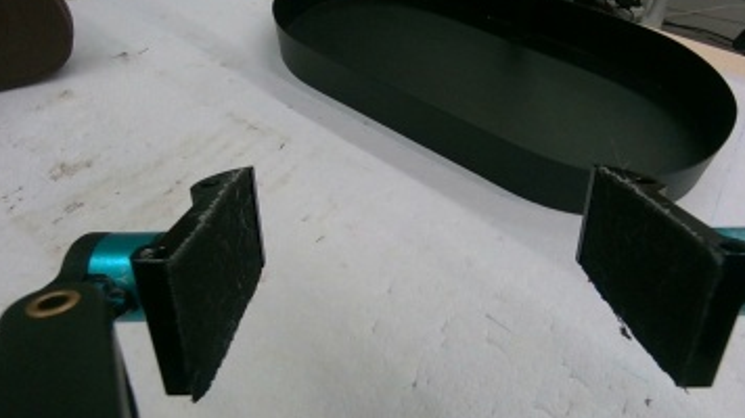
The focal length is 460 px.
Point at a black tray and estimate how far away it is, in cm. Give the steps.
Pixel: (540, 88)
Opposite edges: (275, 5), (710, 156)
Size in the image = sqrt((710 - 275)^2 + (156 - 5)^2) = 460 px
True size: about 28.7 cm
Depth = focal length * true size / size in the image = 460 * 28.7 / 460 = 28.7 cm
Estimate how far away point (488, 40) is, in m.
0.33
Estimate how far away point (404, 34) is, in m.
0.34
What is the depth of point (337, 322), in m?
0.19
